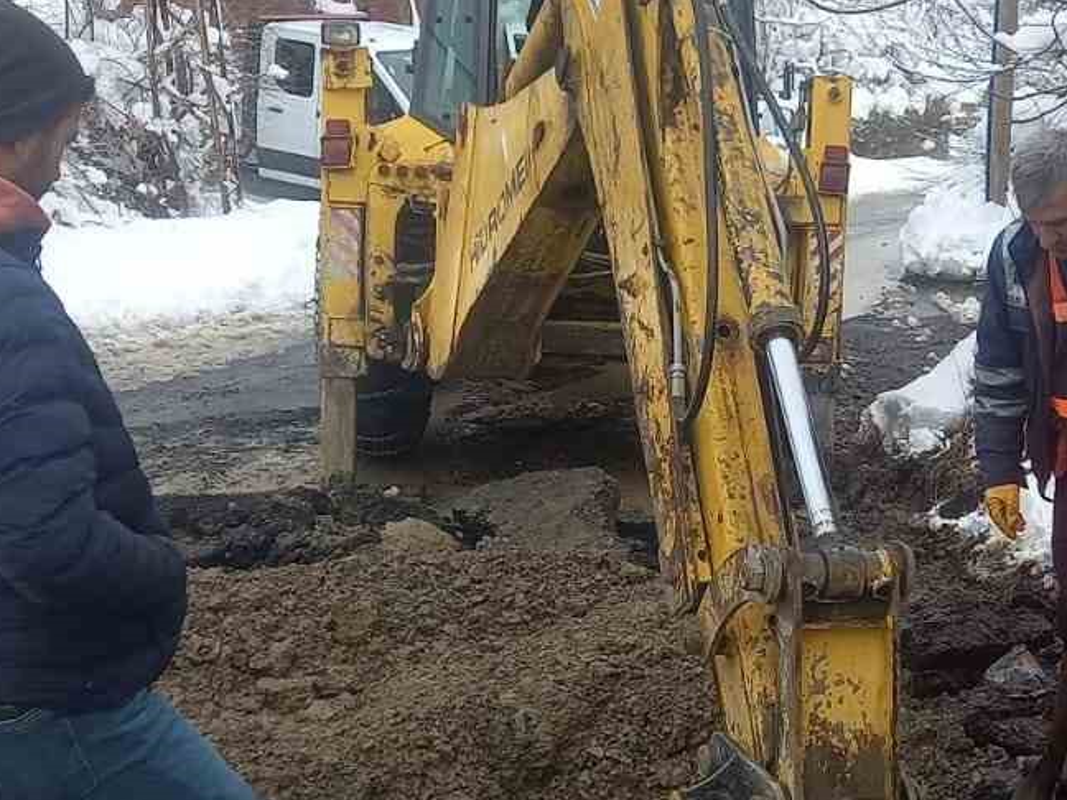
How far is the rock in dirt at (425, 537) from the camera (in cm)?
540.4
